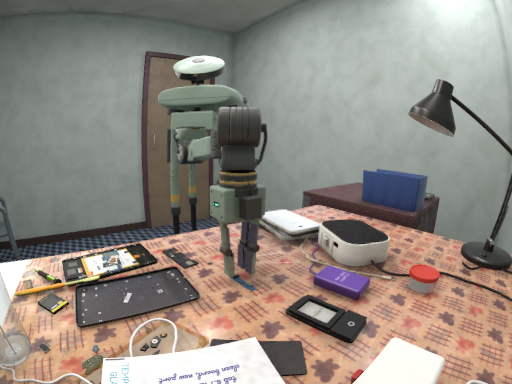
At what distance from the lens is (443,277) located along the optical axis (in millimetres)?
410

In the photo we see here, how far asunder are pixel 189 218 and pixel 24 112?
2412mm

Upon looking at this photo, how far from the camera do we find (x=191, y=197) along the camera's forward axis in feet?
4.80

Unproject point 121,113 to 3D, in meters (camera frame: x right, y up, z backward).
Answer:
(-1.501, 0.876, -2.418)

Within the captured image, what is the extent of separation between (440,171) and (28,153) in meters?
3.67

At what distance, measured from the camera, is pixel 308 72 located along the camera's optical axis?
2185 millimetres

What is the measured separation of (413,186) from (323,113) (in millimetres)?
1536

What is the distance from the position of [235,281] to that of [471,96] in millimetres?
1780

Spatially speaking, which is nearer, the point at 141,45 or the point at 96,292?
the point at 96,292

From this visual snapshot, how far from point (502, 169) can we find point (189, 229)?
3.04 meters

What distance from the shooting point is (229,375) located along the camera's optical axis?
21.4 cm

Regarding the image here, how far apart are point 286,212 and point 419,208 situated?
1.727ft

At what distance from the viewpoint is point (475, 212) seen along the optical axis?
1.20 m

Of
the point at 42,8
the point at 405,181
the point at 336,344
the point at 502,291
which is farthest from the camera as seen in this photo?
the point at 42,8

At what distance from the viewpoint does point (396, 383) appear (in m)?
0.16

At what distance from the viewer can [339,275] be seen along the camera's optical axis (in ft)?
1.39

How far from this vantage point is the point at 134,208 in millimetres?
2705

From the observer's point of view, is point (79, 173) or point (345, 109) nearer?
point (345, 109)

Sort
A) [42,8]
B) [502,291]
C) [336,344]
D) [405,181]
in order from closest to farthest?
[336,344]
[502,291]
[405,181]
[42,8]

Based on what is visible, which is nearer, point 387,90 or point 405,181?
point 405,181

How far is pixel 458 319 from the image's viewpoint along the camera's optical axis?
0.907ft

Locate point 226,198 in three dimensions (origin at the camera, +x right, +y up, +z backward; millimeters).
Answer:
(-45, -10, -381)

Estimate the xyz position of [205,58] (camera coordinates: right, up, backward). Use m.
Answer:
(-0.241, 0.637, -1.061)
